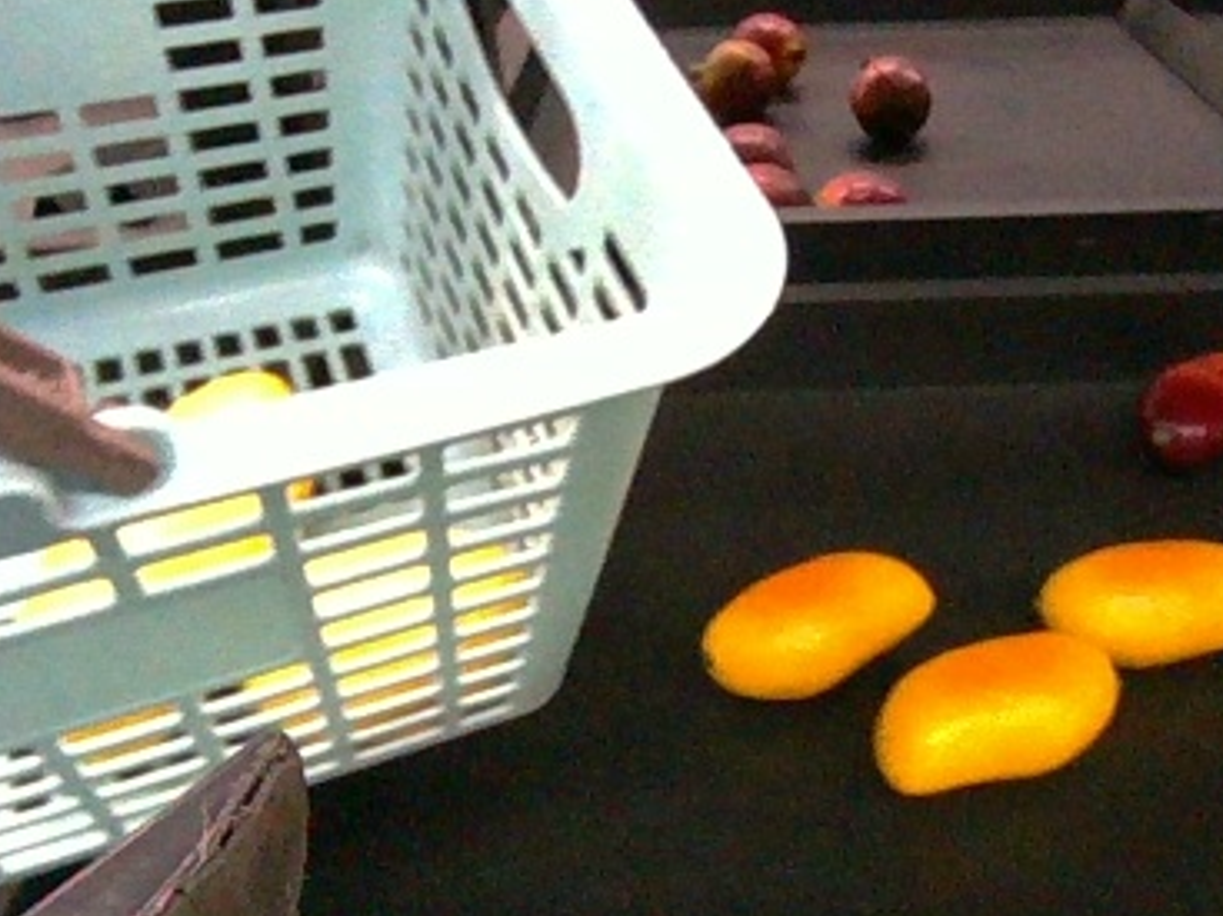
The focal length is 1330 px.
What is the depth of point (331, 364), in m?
0.463
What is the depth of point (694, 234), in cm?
26.2
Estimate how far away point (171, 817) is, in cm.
8.6
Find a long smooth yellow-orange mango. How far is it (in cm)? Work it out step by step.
Pixel: (818, 617)
Edge pixels: (790, 568), (845, 679)
Size in pixels = sqrt((845 - 790)^2 + (679 - 568)^2) = 124 px
Actual size: about 5.8 cm
Depth = focal length * actual size / size in pixels = 1330 * 5.8 / 124 = 62.2 cm
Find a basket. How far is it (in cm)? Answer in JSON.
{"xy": [158, 34], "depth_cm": 41.2}
